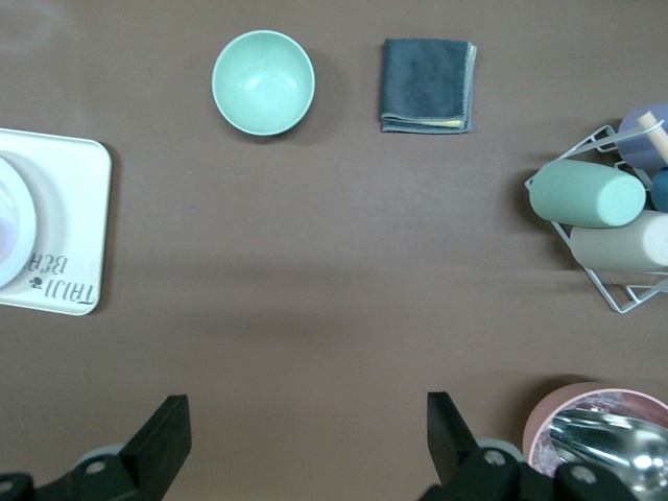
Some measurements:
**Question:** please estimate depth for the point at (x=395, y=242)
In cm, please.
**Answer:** 57.9 centimeters

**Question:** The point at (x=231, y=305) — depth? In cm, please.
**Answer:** 60.3 centimeters

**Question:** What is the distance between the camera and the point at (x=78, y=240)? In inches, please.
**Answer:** 24.0 inches

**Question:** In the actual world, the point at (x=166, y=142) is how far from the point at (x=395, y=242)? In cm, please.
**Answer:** 36.6 centimeters

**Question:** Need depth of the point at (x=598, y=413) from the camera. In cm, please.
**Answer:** 52.4 centimeters

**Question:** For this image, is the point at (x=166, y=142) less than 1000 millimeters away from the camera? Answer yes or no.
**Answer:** Yes

